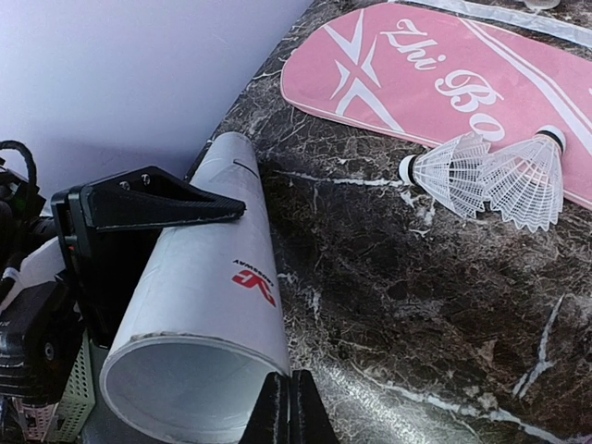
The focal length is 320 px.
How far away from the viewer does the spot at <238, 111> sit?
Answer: approx. 575mm
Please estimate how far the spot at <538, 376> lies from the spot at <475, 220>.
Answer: approx. 124mm
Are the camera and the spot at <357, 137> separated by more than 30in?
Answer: no
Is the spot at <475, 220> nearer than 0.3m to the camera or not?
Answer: yes
